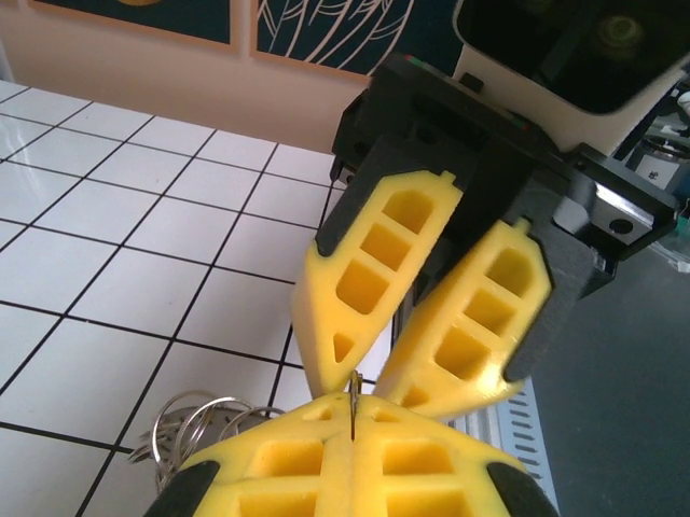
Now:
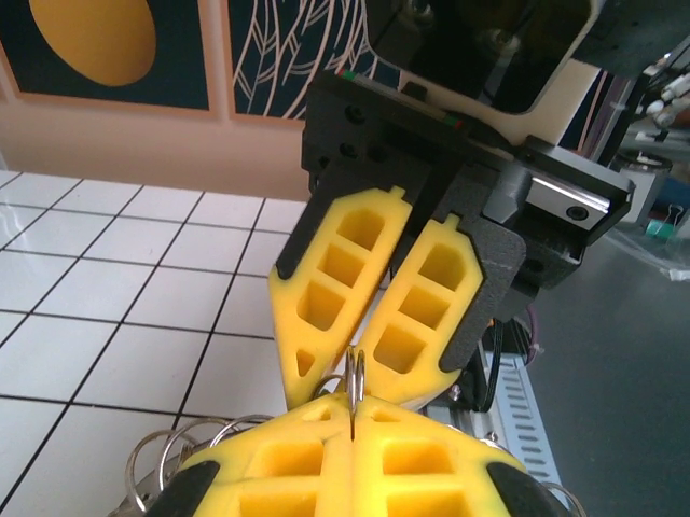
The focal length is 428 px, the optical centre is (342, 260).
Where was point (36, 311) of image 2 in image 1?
[35, 224]
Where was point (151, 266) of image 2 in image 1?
[156, 195]
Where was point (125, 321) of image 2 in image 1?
[125, 244]
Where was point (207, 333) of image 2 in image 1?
[207, 266]
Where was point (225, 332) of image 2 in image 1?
[226, 267]
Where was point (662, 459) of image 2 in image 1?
[646, 437]
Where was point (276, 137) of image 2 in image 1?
[297, 82]
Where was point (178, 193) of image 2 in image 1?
[190, 127]
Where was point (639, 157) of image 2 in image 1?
[665, 145]
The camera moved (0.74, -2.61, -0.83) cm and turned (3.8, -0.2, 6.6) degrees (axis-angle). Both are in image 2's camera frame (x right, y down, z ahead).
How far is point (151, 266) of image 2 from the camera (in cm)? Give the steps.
Same point in image 1: (156, 195)
Lens distortion: small
With the camera's turn undone = (156, 195) rotated by (-3.8, 0.2, -6.6) degrees = (154, 245)
Shift in y = 245 - 266 = -21 px
Pixels from centre = 245 - 260 = -15 px
Depth = (focal length * move down - pixels from centre * move ahead) / shift = (428 * (-2.61) - (-15) * (-0.83)) / (-21) = (-1117.08 - 12.45) / (-21) = -1129.53 / (-21) = 53.8 cm
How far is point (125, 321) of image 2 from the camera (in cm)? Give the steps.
Same point in image 1: (125, 244)
Lens distortion: small
With the camera's turn undone = (125, 244) rotated by (-3.8, 0.2, -6.6) degrees = (128, 297)
Shift in y = 297 - 321 = -24 px
Pixels from centre = 297 - 260 = 37 px
Depth = (focal length * move down - pixels from centre * move ahead) / shift = (428 * (-2.61) - 37 * (-0.83)) / (-24) = (-1117.08 - (-30.71)) / (-24) = -1086.37 / (-24) = 45.3 cm
